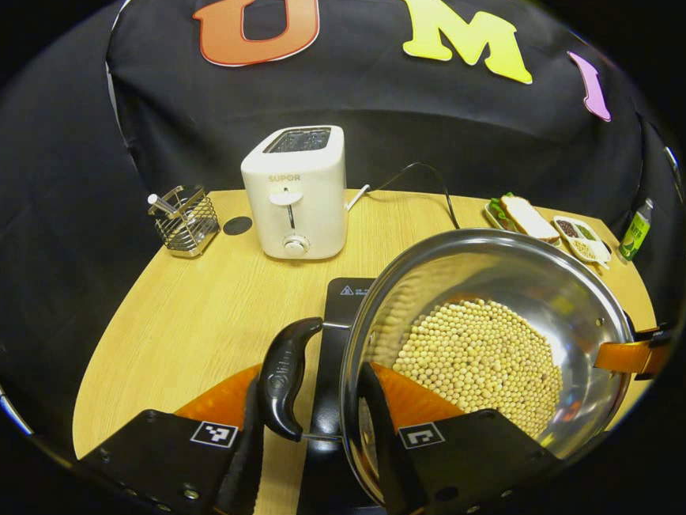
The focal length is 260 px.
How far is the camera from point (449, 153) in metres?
0.538

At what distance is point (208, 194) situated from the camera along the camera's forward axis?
0.552 m

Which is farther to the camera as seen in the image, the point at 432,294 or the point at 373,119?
the point at 373,119

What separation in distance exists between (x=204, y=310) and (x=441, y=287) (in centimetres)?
29.0

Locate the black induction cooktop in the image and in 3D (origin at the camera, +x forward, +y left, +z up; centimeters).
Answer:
(329, 413), at (17.4, 0.9, -14.8)

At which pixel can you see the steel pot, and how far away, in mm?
(487, 342), 197 mm

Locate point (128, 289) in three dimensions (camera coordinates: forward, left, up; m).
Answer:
(0.519, 0.605, -0.103)

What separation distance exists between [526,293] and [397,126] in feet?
1.567

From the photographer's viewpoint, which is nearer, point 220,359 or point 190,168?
point 220,359

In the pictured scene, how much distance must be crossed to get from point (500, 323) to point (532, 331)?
0.152 feet

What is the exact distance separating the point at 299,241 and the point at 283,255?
42 mm

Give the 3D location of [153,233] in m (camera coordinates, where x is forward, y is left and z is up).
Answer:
(0.579, 0.546, 0.079)

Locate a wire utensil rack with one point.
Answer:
(185, 221)

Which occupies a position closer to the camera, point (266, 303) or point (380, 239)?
point (266, 303)

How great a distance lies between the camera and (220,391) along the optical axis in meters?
0.095

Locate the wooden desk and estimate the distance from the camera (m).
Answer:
(194, 318), 0.284 m

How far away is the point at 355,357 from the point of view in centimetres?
11.9

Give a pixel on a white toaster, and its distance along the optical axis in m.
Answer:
(295, 191), 0.281 m

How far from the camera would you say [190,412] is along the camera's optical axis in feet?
0.233

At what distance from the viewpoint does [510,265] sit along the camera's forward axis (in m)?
0.213

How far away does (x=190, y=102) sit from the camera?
1.311 feet

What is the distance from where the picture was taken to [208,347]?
0.254 metres
